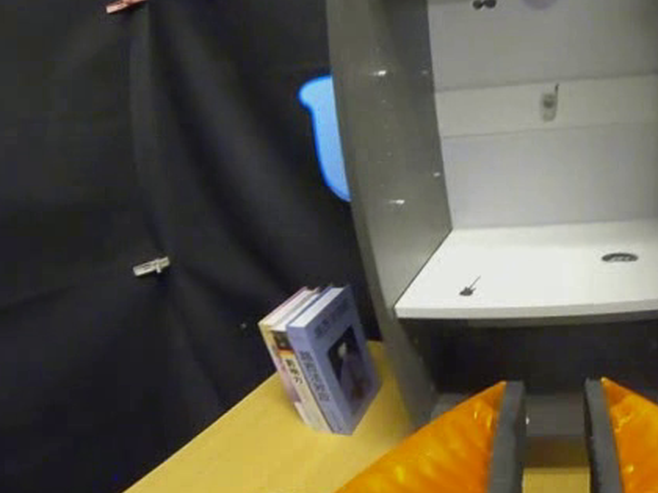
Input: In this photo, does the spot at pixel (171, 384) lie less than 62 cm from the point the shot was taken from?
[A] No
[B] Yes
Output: A
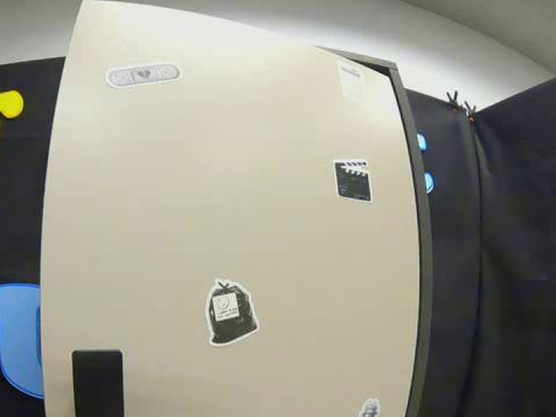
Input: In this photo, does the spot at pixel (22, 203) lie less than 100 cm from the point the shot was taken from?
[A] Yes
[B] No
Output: A
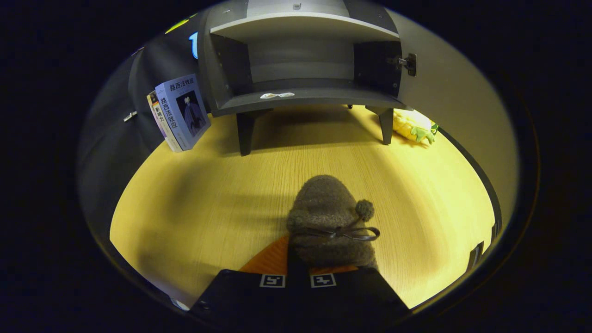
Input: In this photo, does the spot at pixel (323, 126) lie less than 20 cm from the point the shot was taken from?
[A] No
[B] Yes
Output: A
